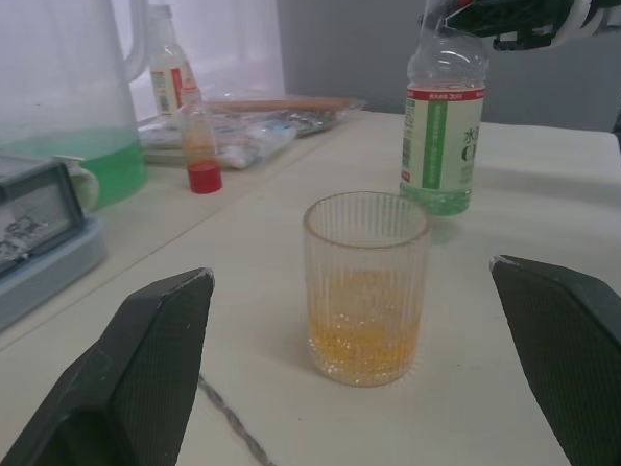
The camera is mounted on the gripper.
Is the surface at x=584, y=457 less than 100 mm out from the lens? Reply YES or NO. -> YES
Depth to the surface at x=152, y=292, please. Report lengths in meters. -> 0.077 m
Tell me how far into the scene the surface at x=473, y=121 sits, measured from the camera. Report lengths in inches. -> 13.3 in
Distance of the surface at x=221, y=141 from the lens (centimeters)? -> 53.1 cm
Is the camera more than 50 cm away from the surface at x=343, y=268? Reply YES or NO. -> NO
